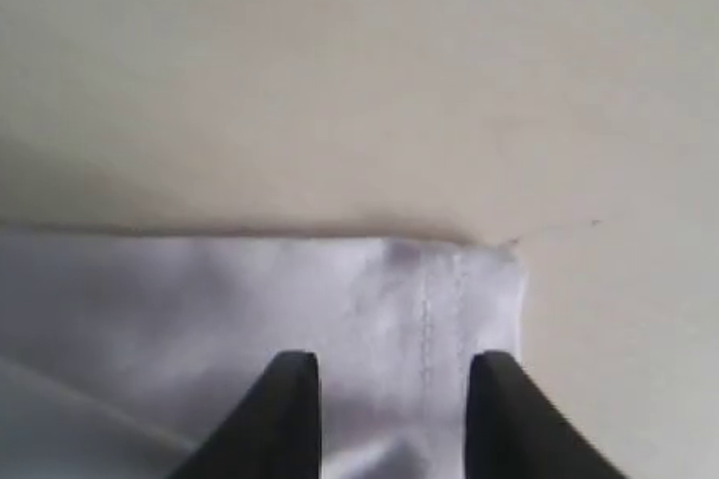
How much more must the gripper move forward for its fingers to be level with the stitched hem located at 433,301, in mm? 35
